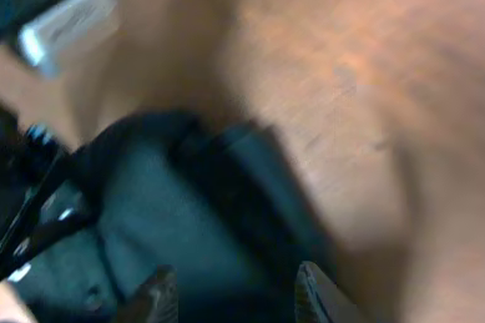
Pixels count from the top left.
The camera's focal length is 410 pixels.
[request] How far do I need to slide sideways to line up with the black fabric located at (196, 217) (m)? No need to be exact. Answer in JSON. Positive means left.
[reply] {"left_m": 0.02}
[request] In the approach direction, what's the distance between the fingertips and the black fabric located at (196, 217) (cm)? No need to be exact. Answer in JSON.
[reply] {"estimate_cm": 10}
